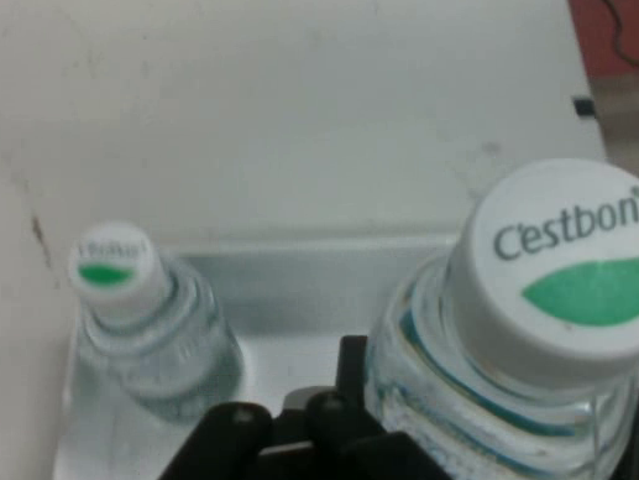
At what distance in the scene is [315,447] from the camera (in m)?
0.131

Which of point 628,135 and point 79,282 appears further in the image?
point 628,135

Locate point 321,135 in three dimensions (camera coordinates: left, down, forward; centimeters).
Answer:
(-0.2, -7.2, 51.2)

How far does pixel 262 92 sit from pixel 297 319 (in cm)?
17.2

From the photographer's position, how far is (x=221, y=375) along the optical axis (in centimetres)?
36.6

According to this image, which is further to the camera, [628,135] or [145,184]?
[628,135]

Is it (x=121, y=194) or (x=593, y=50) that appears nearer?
(x=121, y=194)

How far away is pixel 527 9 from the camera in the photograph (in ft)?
1.822

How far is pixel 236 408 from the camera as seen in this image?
5.14 inches

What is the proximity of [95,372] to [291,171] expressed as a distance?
0.182 meters

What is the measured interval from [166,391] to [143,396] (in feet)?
0.038

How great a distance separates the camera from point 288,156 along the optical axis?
1.658 feet

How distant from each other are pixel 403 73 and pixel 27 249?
10.98 inches

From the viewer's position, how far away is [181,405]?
363mm

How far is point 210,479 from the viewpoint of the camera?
0.111m

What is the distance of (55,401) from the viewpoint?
0.441 metres

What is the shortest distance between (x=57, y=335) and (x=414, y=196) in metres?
0.239

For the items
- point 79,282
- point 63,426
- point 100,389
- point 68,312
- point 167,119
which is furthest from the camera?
point 167,119

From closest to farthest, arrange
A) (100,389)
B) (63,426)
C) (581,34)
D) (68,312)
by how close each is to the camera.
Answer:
(63,426)
(100,389)
(68,312)
(581,34)

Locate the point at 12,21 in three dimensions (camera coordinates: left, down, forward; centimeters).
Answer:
(22.4, -16.0, 55.7)

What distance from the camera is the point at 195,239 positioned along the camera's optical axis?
481 mm

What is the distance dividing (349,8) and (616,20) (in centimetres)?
68.2

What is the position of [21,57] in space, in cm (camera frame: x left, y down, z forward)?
(21.2, -13.0, 54.3)
